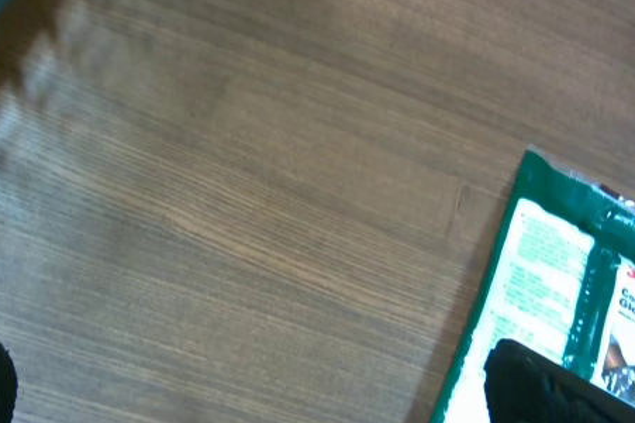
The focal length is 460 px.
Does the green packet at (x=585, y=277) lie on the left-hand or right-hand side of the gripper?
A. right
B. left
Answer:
A
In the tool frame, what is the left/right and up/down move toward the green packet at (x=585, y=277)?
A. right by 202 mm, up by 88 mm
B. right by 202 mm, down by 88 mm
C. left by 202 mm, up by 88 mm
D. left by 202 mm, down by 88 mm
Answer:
B
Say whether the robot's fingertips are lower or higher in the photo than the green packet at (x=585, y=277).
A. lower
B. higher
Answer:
A
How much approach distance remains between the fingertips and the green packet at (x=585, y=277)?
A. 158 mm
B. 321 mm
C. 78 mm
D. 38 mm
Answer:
A
